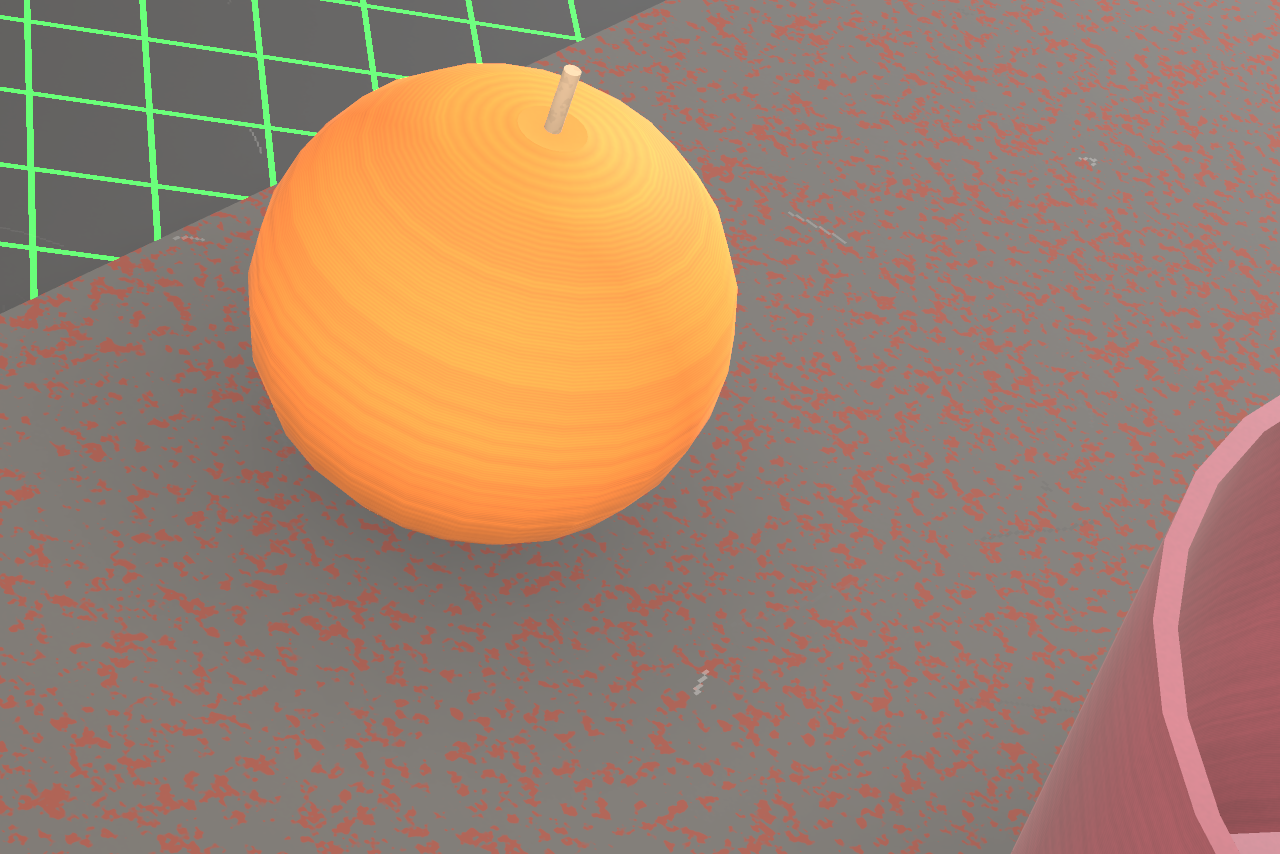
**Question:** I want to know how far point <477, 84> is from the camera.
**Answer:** Approximately 49.6 centimeters

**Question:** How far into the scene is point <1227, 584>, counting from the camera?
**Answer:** Approximately 46.2 centimeters

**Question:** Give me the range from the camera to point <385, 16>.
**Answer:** Approximately 61.6 centimeters

